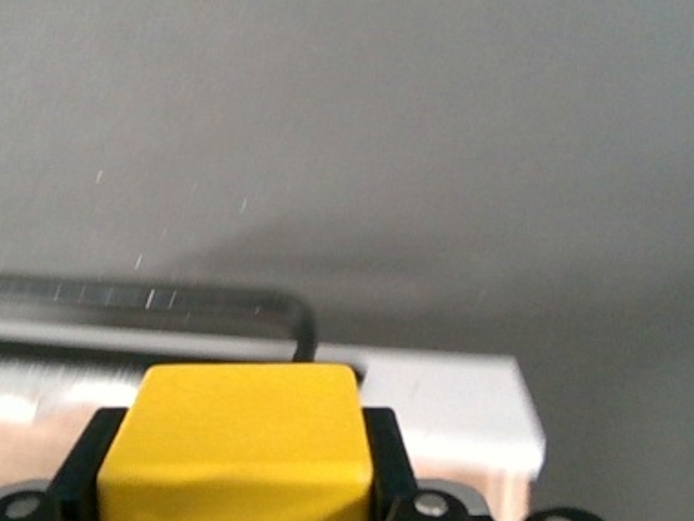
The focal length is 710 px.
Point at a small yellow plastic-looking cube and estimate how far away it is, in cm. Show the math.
Pixel: (237, 470)
Endpoints: (99, 501), (368, 501)
Apparent size = 368 - 99 = 269 px
Physical size ≈ 4.7 cm
Distance = focal length * physical size / apparent size = 710 * 4.7 / 269 = 12.4 cm
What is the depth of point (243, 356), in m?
0.297
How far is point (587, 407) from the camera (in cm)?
41.2
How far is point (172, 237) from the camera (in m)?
0.439
